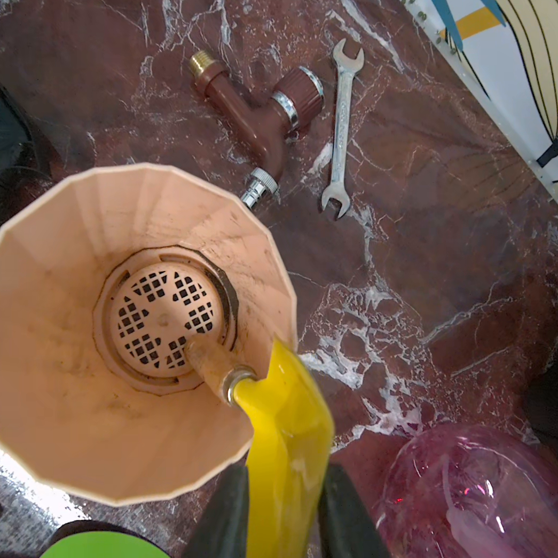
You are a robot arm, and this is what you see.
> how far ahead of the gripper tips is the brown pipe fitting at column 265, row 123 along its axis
approx. 23.8 centimeters
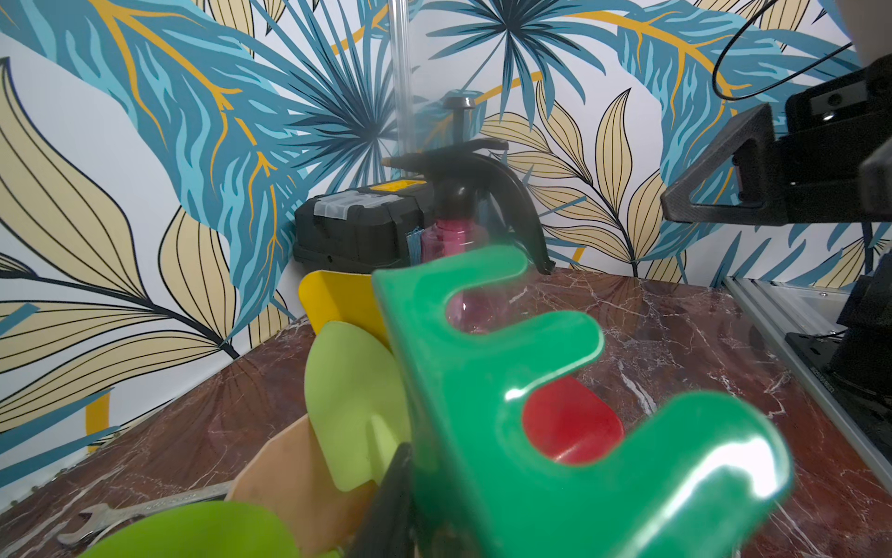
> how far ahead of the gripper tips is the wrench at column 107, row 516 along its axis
approx. 8.6 centimeters
